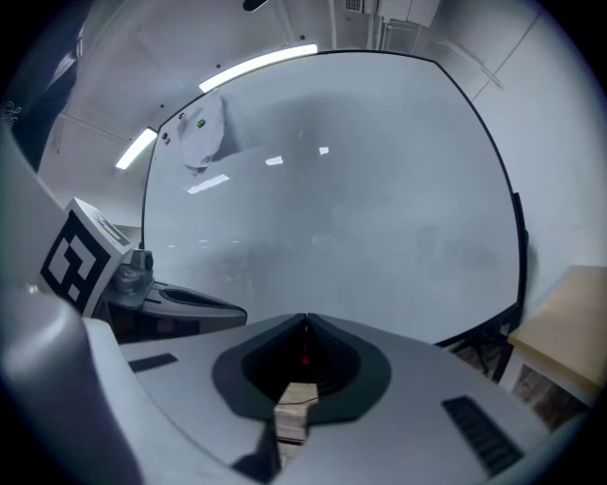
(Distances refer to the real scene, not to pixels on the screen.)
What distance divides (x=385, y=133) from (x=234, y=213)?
0.372 m

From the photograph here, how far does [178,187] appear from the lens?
344 mm

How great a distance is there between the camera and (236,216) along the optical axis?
0.298m

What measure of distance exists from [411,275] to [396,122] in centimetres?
33.6

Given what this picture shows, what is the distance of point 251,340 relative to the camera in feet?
0.203

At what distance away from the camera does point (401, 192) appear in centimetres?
23.8

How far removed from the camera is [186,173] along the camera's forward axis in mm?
339

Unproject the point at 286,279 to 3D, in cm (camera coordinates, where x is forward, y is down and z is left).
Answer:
(27.2, 7.1, 3.2)

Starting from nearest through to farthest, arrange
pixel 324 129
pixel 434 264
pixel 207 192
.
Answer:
pixel 434 264 → pixel 324 129 → pixel 207 192

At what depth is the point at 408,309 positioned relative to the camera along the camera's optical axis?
22.8 cm

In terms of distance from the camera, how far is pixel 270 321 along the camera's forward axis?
0.088m

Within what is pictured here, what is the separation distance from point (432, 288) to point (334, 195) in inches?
10.38

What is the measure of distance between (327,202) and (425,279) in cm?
24.1

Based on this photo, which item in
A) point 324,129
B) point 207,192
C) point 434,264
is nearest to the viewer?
point 434,264

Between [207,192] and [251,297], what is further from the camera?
[207,192]

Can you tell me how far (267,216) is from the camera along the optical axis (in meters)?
0.284

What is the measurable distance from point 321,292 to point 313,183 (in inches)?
8.17

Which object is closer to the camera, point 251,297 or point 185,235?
point 251,297

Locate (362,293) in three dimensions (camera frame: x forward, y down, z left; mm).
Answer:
(245, 92, -108)

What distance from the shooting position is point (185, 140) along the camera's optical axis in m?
0.347

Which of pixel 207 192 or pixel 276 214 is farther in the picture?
pixel 207 192

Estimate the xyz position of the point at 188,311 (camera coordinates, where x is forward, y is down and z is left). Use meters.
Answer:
(0.096, 0.057, 0.095)

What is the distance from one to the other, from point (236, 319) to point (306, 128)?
369 mm
